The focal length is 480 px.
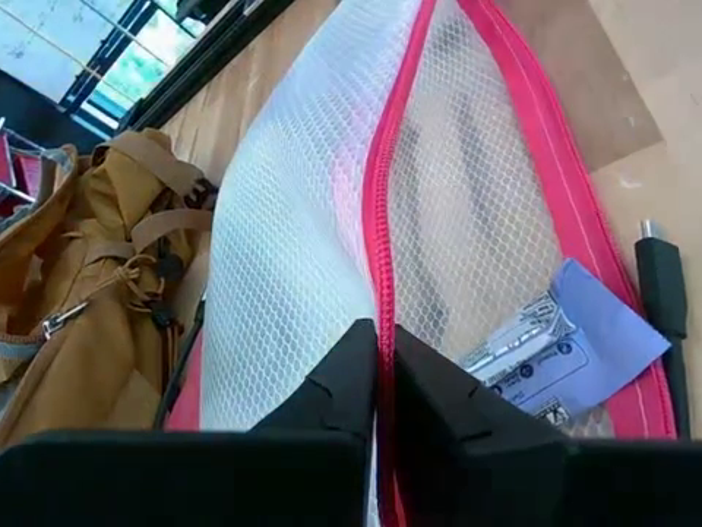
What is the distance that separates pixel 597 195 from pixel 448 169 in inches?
2.79

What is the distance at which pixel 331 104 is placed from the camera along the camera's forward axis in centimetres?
22.0

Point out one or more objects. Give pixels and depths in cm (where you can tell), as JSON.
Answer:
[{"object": "printed blue label", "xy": [560, 344], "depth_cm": 14.8}, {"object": "dark cable", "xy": [663, 330]}]

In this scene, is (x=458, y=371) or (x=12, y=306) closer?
(x=458, y=371)

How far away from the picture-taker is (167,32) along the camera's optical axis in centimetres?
307.8

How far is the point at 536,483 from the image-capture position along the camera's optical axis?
4.1cm

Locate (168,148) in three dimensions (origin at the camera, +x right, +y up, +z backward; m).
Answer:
(-0.146, 0.092, -0.374)

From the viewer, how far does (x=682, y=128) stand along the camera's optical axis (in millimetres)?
164

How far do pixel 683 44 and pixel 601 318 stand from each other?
0.371 ft

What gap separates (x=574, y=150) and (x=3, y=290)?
32.6 centimetres

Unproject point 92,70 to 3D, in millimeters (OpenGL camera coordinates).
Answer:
(-1773, 1321, -3162)

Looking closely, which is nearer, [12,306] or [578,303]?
[578,303]

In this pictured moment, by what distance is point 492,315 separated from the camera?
6.90 inches

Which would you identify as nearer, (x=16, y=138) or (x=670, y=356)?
(x=670, y=356)

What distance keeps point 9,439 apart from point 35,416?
1.4 cm

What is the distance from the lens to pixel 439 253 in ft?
0.673

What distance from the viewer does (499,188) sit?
0.658 feet

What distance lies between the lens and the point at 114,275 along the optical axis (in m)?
0.283
